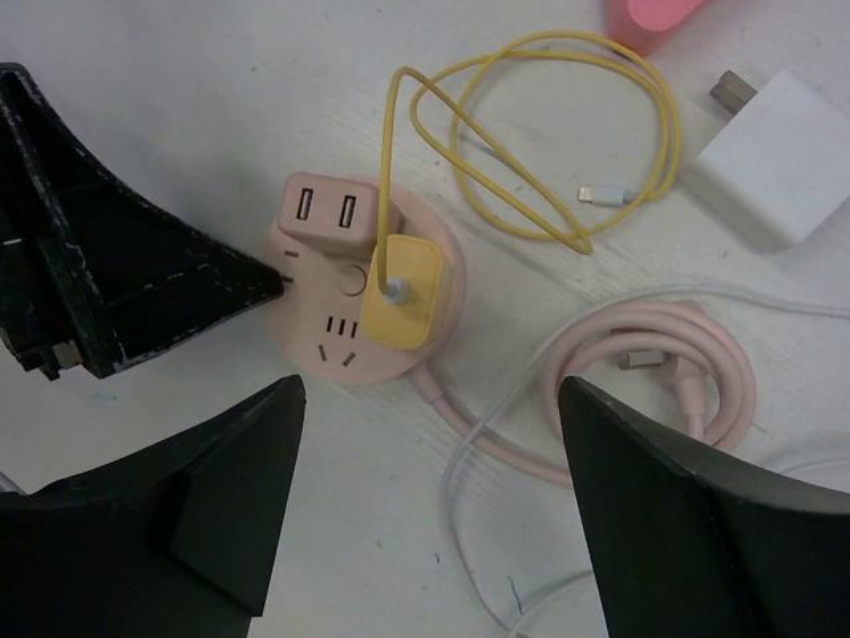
[INFO] the yellow plug fingertip range: 5 centimeters.
[INFO] the pink USB block depth along approach from the gripper tips: 16 centimeters.
[INFO] the pink USB block left-right relation to gripper: Right.
